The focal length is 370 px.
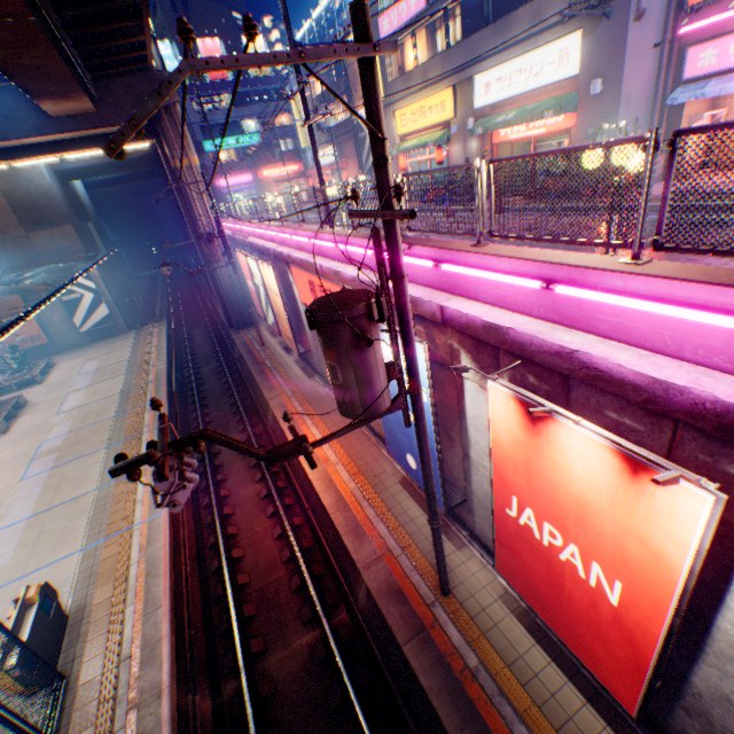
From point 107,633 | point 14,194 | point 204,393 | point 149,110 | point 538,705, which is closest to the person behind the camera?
point 149,110

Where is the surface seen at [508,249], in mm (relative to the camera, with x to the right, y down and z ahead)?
(2201, -1827, 5703)

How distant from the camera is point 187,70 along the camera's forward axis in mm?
3094

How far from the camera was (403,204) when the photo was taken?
8.10 meters

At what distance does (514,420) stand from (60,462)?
19.1 meters

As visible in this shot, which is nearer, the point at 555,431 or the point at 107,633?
the point at 555,431

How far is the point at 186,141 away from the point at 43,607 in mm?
23552

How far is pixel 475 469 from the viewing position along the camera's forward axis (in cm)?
784

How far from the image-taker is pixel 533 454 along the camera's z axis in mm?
4883

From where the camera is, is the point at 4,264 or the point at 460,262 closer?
the point at 460,262

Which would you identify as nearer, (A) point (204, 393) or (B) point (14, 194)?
(A) point (204, 393)

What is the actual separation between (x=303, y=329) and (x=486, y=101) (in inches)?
535

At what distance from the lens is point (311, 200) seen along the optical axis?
46.5m

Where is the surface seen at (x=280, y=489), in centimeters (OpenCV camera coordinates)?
(-324, 457, 1374)

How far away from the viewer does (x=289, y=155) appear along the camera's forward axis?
5353cm

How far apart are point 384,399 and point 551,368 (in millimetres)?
2189

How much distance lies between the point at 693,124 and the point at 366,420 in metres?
16.8

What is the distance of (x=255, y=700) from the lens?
806cm

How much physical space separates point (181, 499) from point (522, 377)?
481 cm

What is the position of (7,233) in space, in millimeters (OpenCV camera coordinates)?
(-26329, -9784, 26875)

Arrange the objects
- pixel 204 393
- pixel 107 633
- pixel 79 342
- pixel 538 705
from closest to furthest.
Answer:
pixel 538 705 < pixel 107 633 < pixel 204 393 < pixel 79 342

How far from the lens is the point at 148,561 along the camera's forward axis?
1052 cm

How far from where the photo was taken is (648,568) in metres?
3.90
